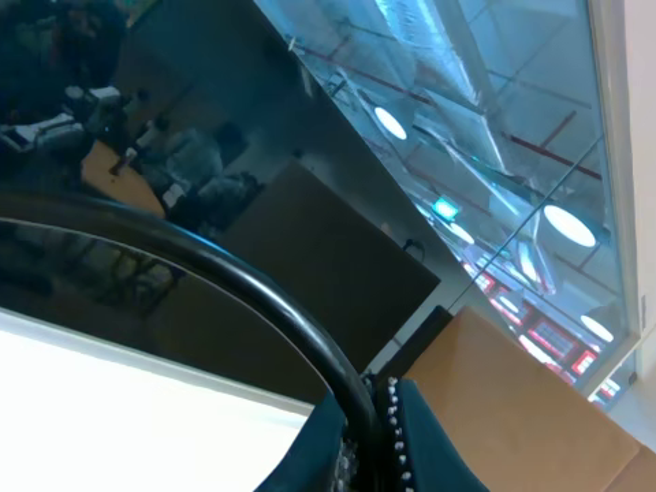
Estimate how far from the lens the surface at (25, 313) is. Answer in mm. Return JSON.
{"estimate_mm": 565}
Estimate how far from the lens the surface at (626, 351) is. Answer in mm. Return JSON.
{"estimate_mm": 2180}
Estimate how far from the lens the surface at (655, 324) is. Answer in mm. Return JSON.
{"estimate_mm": 2108}
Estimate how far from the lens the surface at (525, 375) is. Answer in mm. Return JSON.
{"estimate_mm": 813}
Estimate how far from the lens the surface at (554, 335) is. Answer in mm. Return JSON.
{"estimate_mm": 3371}
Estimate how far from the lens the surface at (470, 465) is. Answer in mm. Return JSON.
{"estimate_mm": 808}
